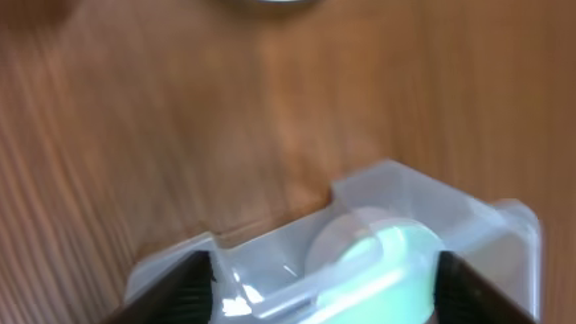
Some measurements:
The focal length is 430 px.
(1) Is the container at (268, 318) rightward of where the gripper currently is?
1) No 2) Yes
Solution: 1
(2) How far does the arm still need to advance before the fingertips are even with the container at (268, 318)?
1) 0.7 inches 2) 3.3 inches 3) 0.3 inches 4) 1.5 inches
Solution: 2
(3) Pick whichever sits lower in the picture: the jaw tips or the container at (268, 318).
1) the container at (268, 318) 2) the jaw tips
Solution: 1
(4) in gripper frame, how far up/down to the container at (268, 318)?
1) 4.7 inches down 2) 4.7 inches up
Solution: 1
